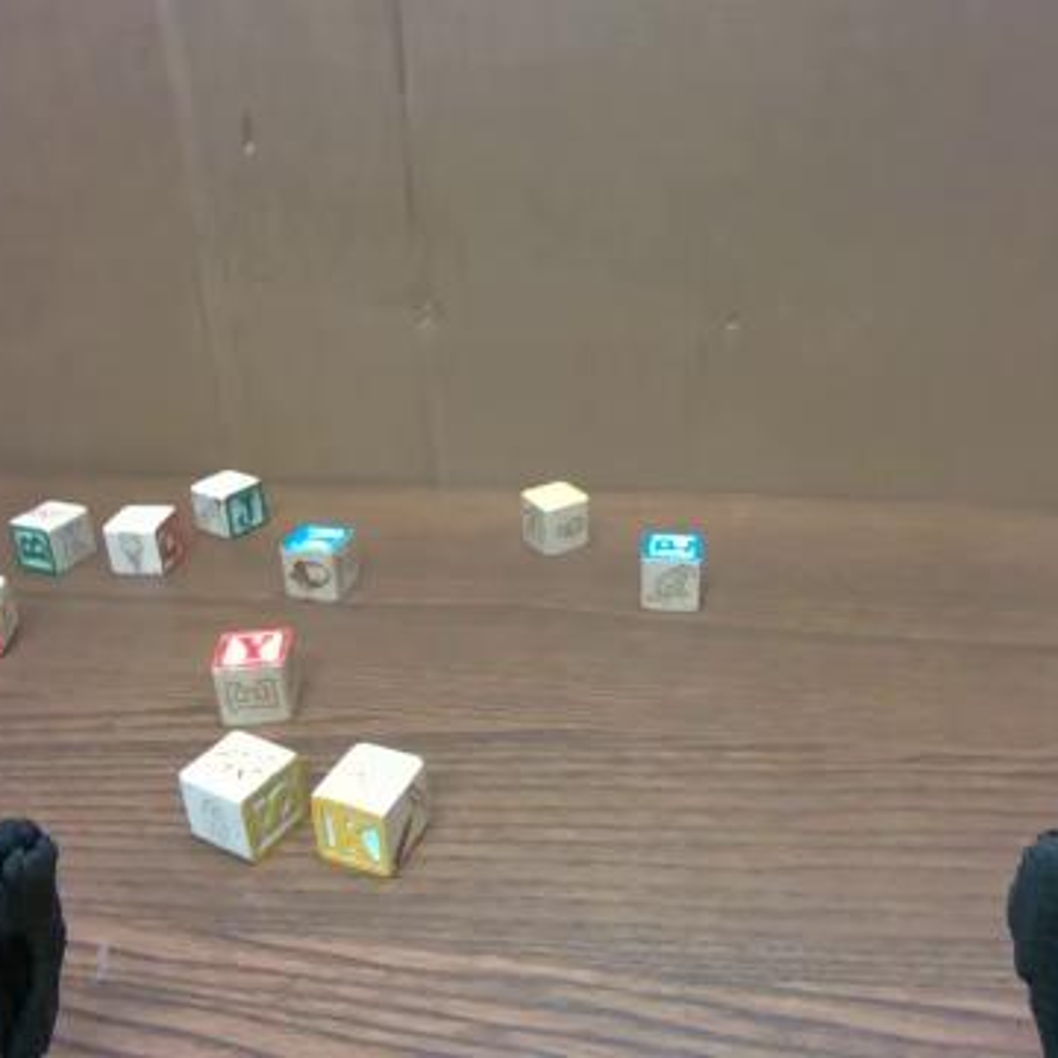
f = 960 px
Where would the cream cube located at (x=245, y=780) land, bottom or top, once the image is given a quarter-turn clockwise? Top.
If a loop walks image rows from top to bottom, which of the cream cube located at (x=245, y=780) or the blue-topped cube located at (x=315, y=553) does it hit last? The cream cube.
